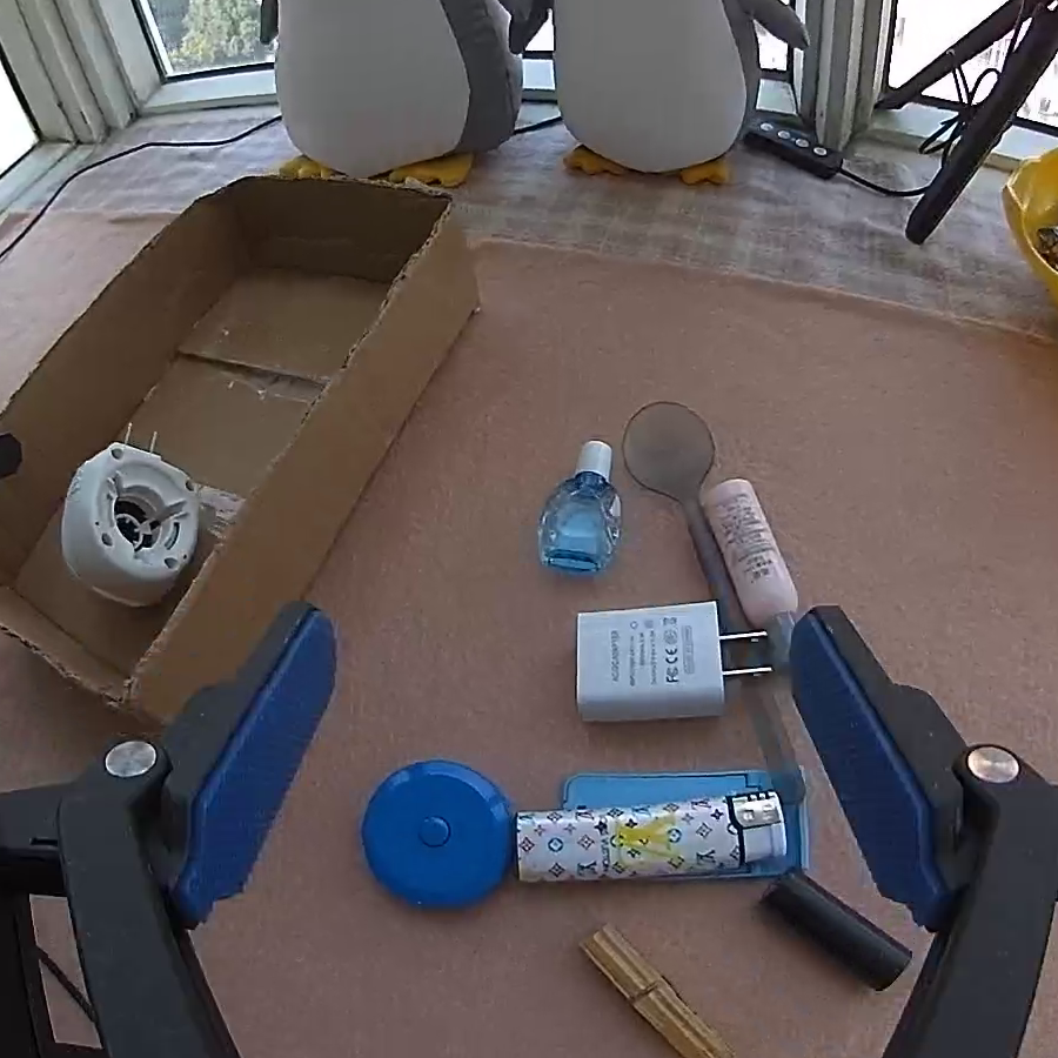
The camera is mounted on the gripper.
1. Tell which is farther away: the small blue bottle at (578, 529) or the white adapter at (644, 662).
the small blue bottle
